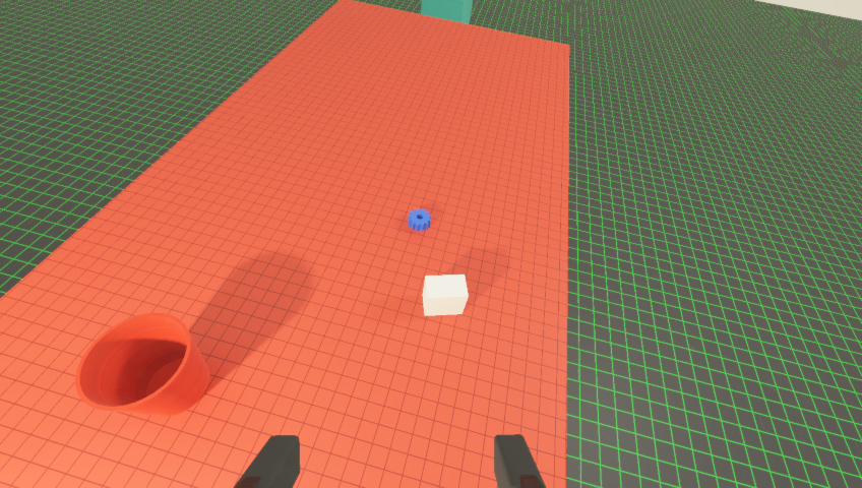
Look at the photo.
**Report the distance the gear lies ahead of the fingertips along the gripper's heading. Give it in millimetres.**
396 mm

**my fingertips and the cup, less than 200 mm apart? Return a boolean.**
false

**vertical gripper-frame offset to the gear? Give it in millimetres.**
up by 79 mm

